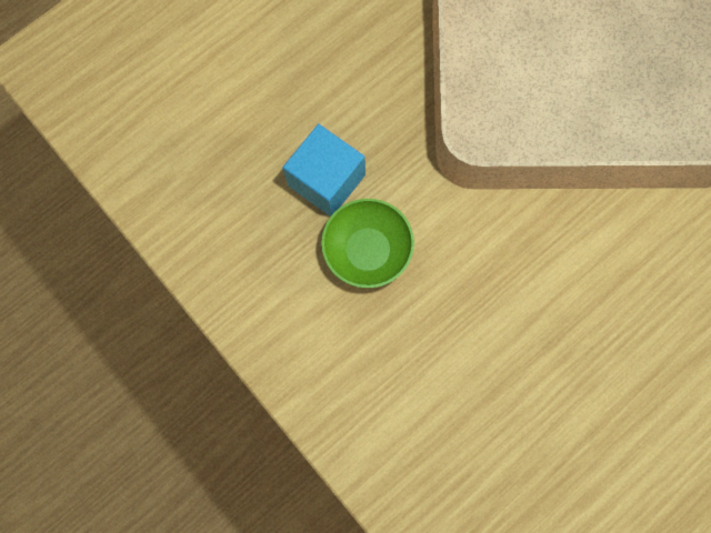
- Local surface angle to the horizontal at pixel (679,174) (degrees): 90 deg
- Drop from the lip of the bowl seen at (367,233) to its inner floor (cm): 2.4 centimeters
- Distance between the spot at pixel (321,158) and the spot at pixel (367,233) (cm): 8.3 centimeters
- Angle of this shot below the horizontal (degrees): 77 deg
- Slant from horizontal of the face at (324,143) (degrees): 0 deg
